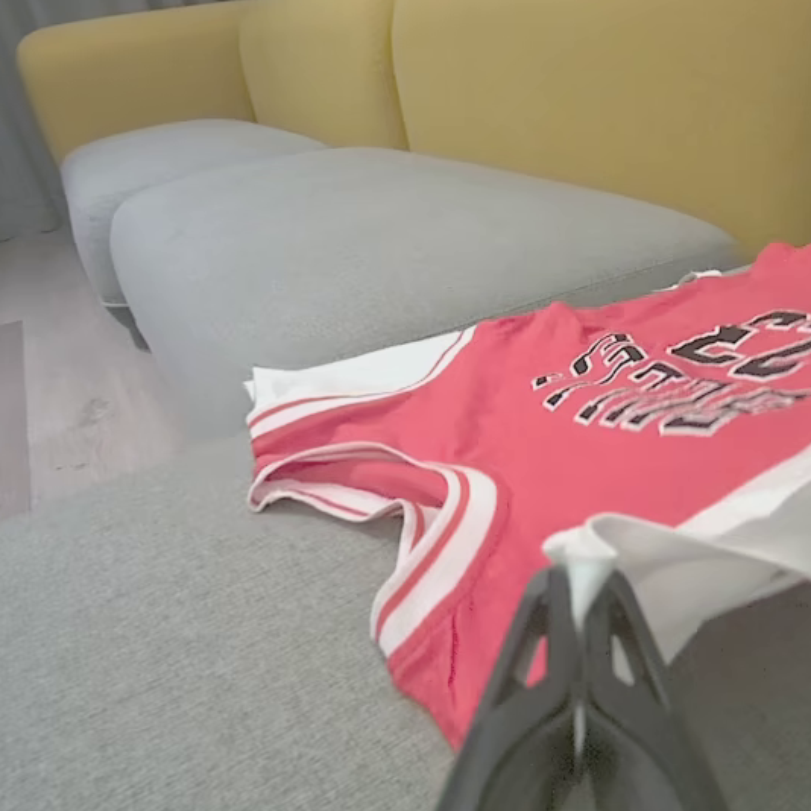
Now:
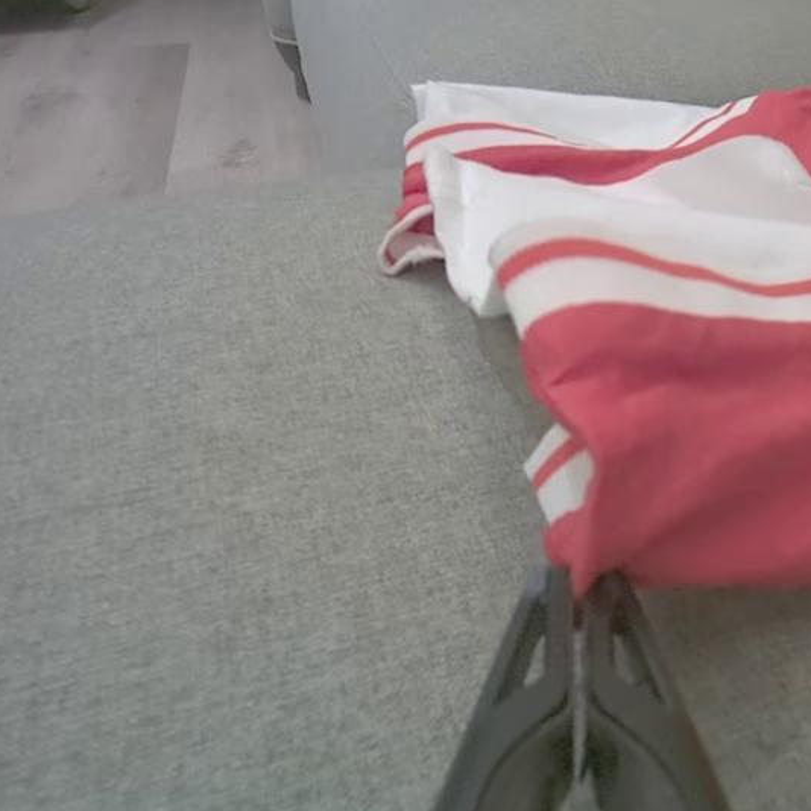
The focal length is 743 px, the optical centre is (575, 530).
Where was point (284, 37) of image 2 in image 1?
[115, 302]
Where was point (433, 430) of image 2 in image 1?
[315, 604]
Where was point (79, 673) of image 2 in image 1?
[155, 773]
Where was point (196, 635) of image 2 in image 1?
[212, 739]
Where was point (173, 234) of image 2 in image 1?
[114, 524]
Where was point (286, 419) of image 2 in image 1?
[228, 621]
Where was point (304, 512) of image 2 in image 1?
[252, 666]
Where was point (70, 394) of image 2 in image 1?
[90, 640]
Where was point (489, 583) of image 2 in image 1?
[361, 673]
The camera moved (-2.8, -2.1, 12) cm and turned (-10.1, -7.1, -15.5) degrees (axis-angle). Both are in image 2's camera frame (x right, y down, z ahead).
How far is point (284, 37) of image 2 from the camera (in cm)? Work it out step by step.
Same point in image 1: (115, 302)
Lens distortion: too large to triangulate
Estimated depth ≈ 138.4 cm
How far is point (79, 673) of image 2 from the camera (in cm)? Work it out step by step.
Same point in image 1: (155, 773)
Lens distortion: too large to triangulate
Estimated depth ≈ 11.0 cm
